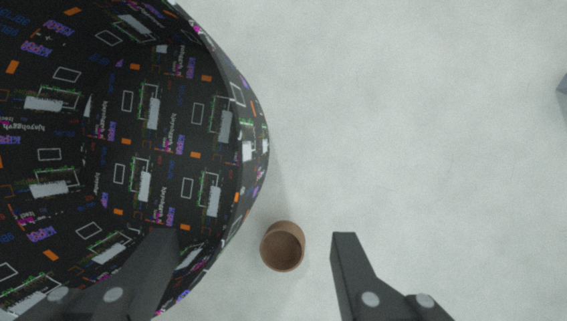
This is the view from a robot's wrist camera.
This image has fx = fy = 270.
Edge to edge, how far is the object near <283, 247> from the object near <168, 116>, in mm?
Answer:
About 20 mm.
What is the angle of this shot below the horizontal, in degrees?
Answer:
About 81 degrees.
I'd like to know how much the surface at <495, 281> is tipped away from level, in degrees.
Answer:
About 0 degrees.
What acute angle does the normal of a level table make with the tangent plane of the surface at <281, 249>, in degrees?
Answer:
About 90 degrees.
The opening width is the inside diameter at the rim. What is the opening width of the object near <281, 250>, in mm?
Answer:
About 30 mm.
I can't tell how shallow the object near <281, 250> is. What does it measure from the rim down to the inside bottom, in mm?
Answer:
About 17 mm.
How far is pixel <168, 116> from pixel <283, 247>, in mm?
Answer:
About 142 mm.
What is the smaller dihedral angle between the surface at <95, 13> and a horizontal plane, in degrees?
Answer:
About 87 degrees.
